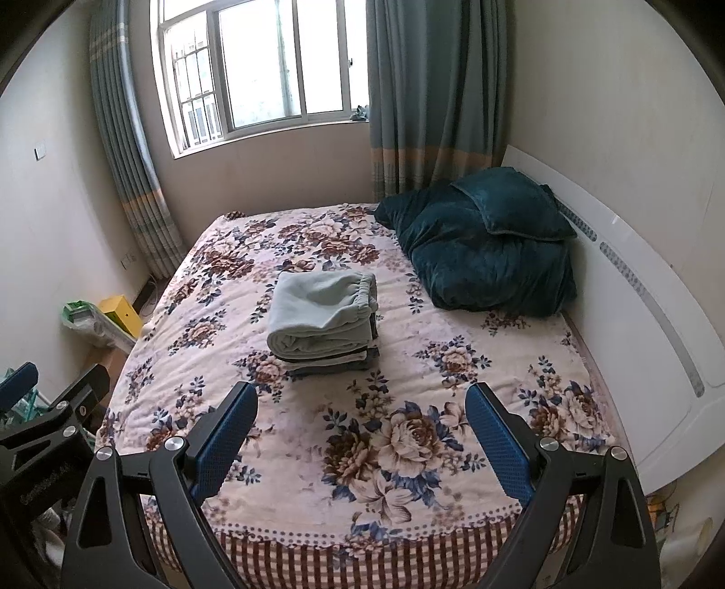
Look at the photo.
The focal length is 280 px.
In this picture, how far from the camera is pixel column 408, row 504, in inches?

21.2 inches

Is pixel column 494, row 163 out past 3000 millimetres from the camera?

no

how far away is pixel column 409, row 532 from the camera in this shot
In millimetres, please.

486 millimetres

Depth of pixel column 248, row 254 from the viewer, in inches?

50.1 inches

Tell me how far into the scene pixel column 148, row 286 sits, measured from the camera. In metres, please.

1.869 metres

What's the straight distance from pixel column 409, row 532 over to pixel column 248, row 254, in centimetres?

128.4 centimetres

